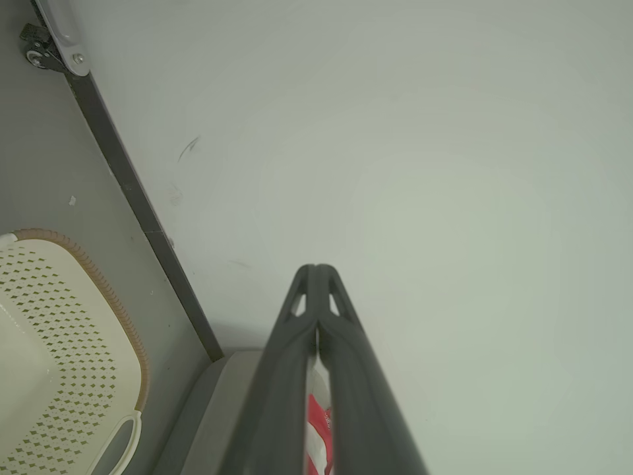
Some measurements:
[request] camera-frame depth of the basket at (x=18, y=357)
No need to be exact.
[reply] 0.42 meters
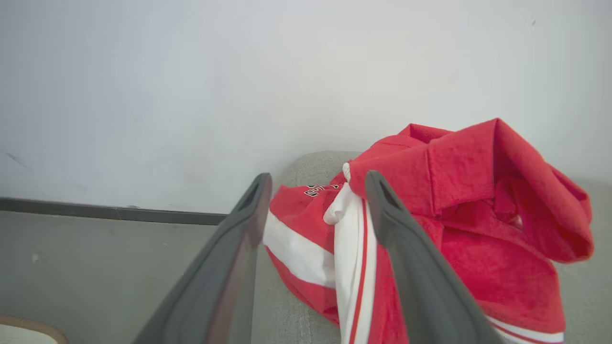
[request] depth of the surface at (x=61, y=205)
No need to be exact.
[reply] 0.43 meters
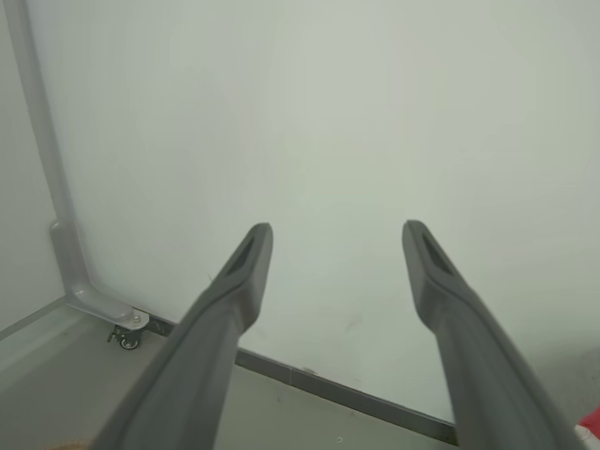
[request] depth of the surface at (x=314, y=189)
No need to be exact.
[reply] 0.44 meters
